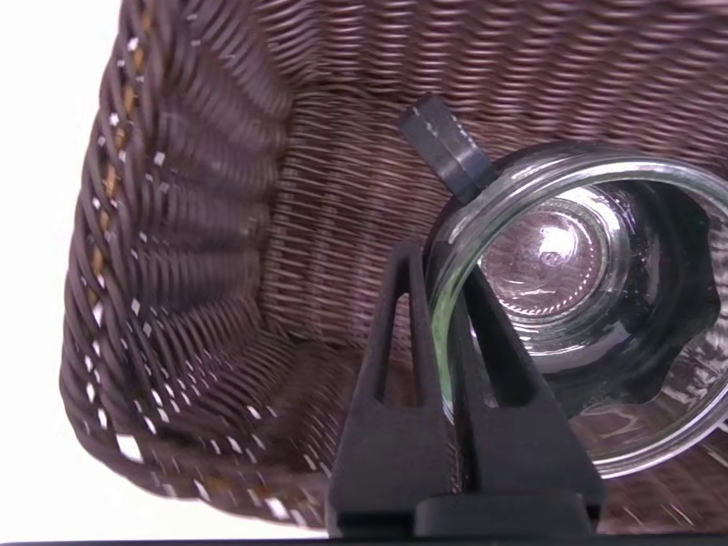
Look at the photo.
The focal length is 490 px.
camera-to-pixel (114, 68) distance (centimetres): 14.3
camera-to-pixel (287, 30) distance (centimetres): 20.3
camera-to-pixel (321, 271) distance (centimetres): 23.9
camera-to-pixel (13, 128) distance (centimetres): 24.7
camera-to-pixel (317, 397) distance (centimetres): 19.0
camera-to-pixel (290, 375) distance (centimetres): 20.2
